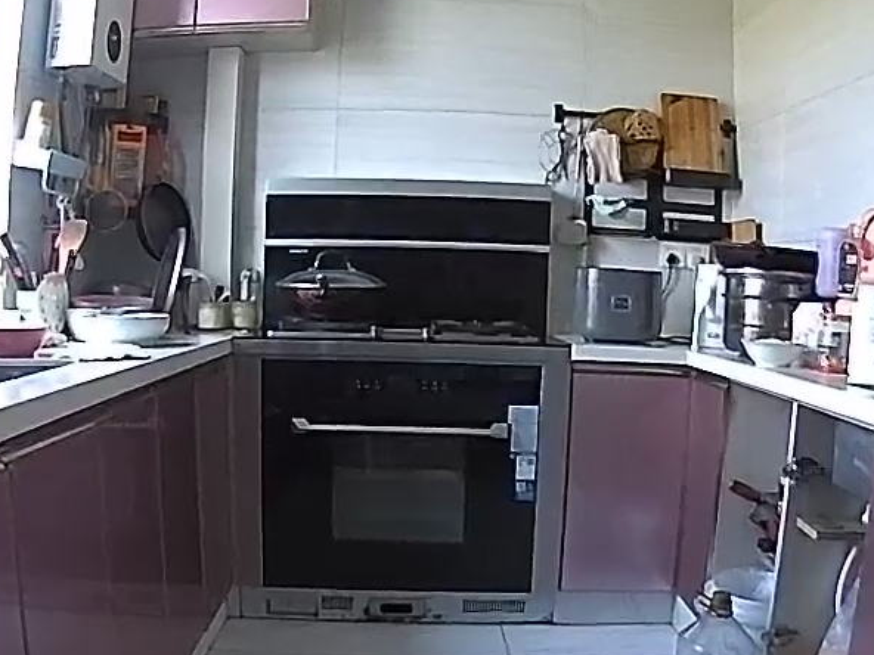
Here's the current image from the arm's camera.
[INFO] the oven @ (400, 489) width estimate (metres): 0.86
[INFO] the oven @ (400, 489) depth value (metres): 2.45
